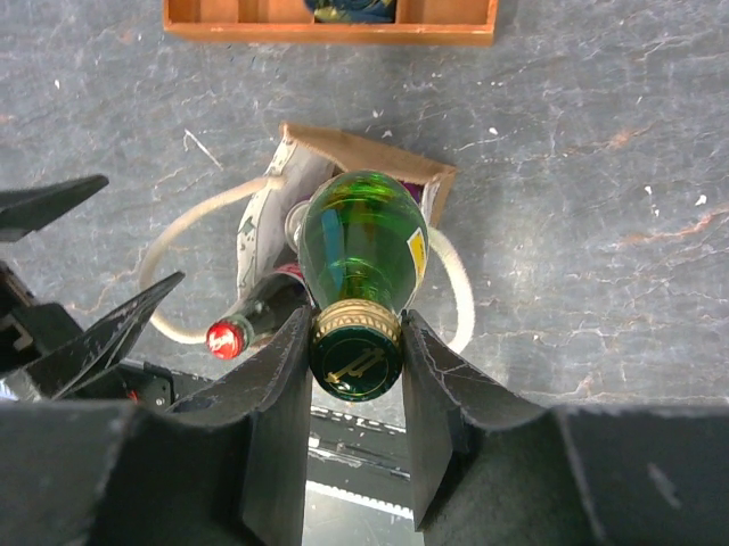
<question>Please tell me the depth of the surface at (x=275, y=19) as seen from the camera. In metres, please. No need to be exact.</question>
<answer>around 0.49 metres</answer>
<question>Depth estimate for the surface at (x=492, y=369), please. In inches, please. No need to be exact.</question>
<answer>around 20 inches</answer>
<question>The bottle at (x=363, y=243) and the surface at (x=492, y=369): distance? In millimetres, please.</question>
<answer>around 386 millimetres</answer>
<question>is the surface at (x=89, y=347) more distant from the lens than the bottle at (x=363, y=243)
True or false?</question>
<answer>true</answer>
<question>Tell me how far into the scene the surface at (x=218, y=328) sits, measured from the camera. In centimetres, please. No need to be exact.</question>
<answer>around 30 centimetres</answer>
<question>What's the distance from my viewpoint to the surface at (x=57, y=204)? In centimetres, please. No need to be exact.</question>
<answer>around 29 centimetres</answer>
